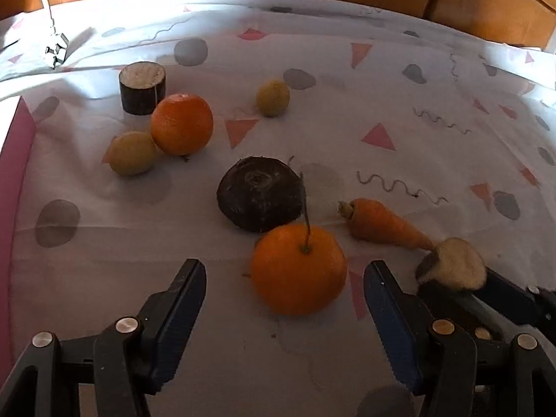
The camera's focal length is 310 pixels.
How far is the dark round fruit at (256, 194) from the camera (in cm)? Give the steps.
True size ≈ 4.2 cm
Edge pixels: (217, 196), (300, 192)
Size in pixels = sqrt((300 - 217)^2 + (196 - 192)^2) = 83 px
Distance from the camera = focal length * true size / size in pixels = 310 * 4.2 / 83 = 15.7 cm
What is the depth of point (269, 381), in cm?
10.7
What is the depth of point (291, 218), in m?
0.15
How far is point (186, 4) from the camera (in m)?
0.33
